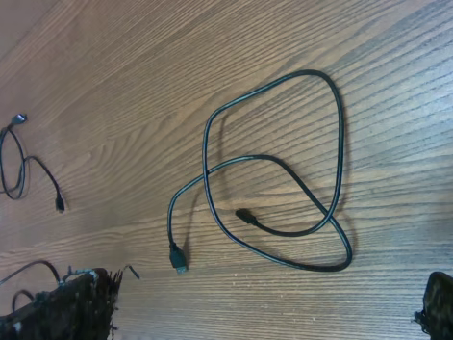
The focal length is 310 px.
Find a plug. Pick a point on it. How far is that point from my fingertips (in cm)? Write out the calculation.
Where the fingertips would meet: at (273, 286), depth ≈ 9.5 cm
Plug: at (177, 256), depth ≈ 37.7 cm
Ahead = object depth − fingertip depth = 37.7 − 9.5 = 28.2 cm
Right of the fingertips ≈ -11.7 cm
Down from the fingertips ≈ 6.8 cm
Straight-line distance = √(ahead² + right² + down²) = √(28.2² + (-11.7)² + 6.8²) = 31.3 cm
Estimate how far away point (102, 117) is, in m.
0.46
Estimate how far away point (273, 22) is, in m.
0.31
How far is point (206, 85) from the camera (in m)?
0.36
